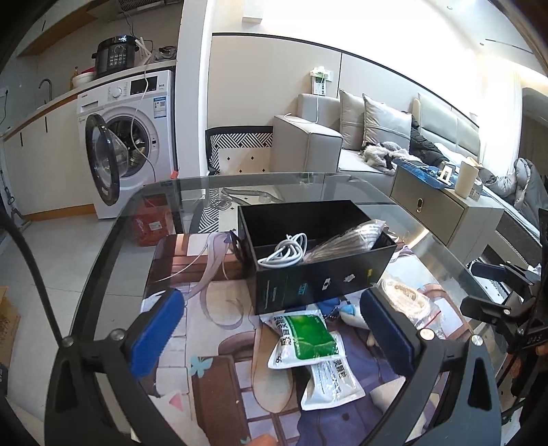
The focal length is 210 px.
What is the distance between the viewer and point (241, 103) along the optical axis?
1.393 m

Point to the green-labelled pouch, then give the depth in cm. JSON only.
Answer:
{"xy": [303, 338], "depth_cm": 17.5}

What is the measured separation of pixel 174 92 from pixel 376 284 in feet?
3.804

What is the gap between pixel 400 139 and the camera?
4.074ft

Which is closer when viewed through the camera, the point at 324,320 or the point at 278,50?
the point at 324,320

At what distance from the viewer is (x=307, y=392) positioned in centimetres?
13.8

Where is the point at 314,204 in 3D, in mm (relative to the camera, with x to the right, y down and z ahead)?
(61, -34, 301)

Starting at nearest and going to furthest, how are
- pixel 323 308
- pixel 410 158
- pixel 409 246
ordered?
pixel 323 308 → pixel 409 246 → pixel 410 158

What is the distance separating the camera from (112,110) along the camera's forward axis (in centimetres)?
72.6

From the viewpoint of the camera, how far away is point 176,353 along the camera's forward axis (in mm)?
170

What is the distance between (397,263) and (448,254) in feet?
0.594

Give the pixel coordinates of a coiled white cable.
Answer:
(284, 254)

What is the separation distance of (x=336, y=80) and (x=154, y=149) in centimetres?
147.7

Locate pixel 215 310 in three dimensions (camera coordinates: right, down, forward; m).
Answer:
(-0.066, 0.094, 0.223)

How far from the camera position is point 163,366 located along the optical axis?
0.156 metres

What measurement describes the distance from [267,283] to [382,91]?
2.095m

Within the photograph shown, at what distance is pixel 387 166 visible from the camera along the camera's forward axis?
3.574 ft

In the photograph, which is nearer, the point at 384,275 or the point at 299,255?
the point at 299,255

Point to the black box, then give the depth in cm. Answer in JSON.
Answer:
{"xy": [319, 250], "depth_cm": 26.5}

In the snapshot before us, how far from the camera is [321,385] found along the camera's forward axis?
14.7cm
